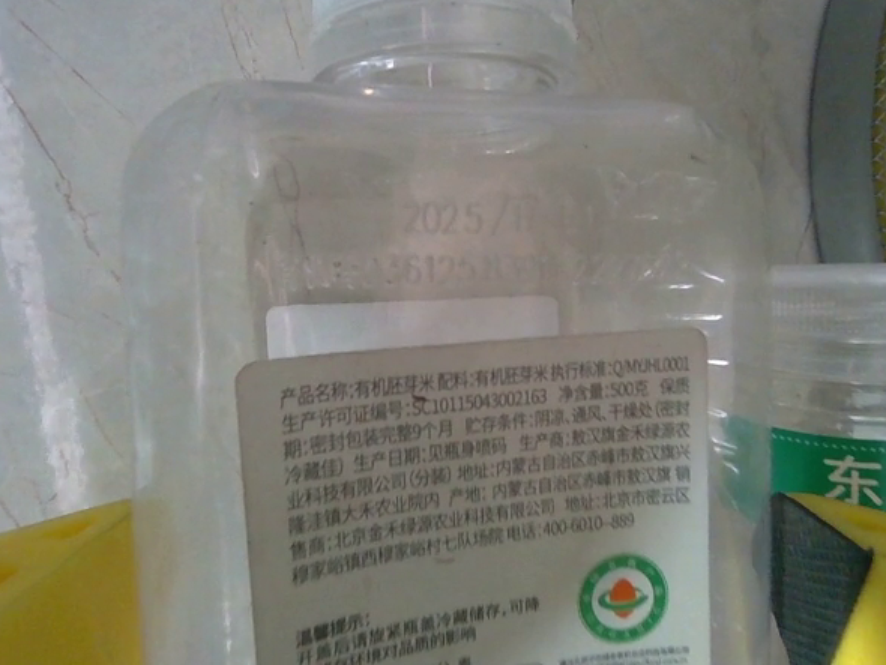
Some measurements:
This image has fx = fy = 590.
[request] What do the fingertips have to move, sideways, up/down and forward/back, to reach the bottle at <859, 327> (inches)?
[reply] right 2.5 inches, up 1.1 inches, forward 0.7 inches
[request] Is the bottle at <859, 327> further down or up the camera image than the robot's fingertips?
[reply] up
